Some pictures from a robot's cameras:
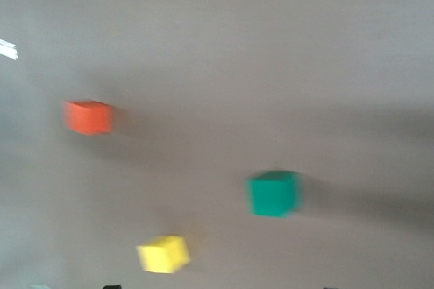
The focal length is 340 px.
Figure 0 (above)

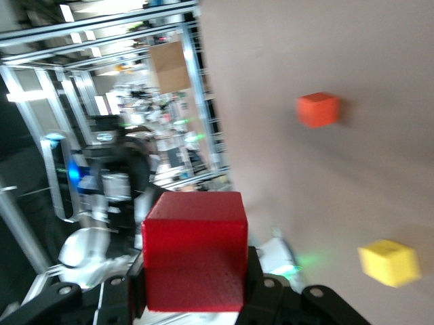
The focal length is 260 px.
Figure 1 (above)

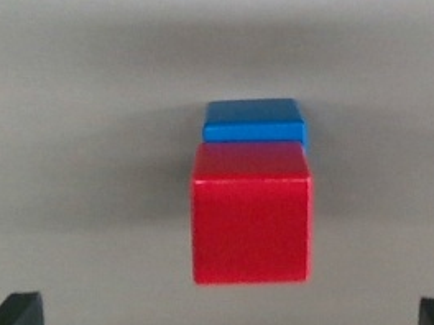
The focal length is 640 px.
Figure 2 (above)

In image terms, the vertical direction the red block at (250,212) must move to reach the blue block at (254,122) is up.
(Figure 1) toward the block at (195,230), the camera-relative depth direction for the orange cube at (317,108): closer
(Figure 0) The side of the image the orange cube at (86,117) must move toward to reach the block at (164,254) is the right.
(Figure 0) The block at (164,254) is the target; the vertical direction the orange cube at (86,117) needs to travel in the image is down.
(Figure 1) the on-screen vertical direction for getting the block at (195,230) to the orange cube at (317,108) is up
